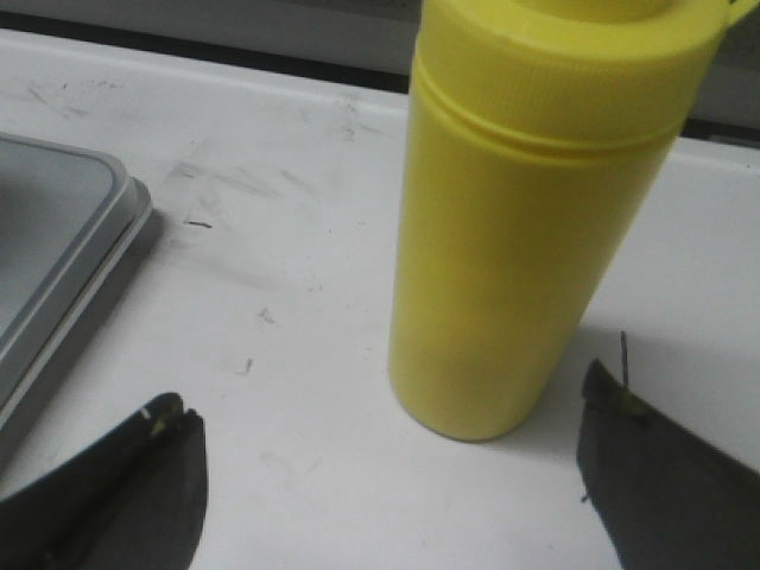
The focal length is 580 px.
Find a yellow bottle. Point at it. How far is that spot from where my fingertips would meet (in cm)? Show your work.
Where the fingertips would meet: pixel (391, 431), depth ≈ 11.7 cm
Yellow bottle: pixel (550, 103), depth ≈ 11.0 cm
Ahead = object depth - fingertip depth = 11.0 - 11.7 = -0.7 cm
Right of the fingertips ≈ 2.9 cm
Down from the fingertips ≈ -6.3 cm
Straight-line distance = sqrt(ahead^2 + right^2 + down^2) = sqrt((-0.7)^2 + 2.9^2 + (-6.3)^2) = 7.0 cm
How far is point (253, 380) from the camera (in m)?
0.240
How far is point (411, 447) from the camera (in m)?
0.225
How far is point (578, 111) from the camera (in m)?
0.109
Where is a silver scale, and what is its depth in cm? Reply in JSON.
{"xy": [73, 207], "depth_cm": 24.8}
